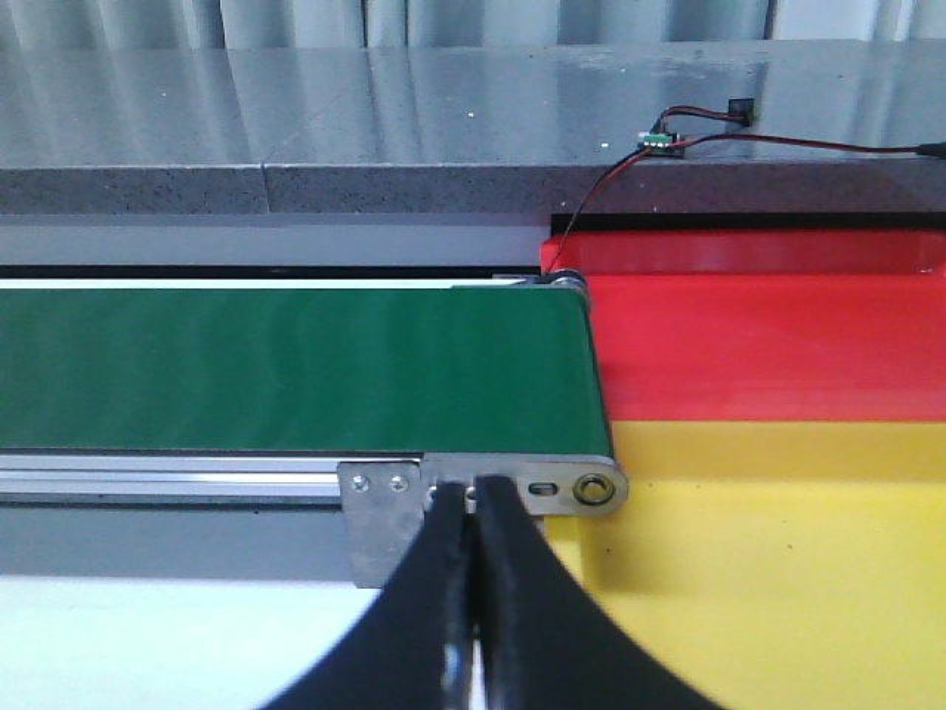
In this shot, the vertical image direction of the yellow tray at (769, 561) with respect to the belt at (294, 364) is down.
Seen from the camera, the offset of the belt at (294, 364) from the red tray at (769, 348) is 11 inches left, 0 inches down and 4 inches back.
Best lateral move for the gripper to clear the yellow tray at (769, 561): left.
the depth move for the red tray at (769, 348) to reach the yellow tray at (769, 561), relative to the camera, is closer
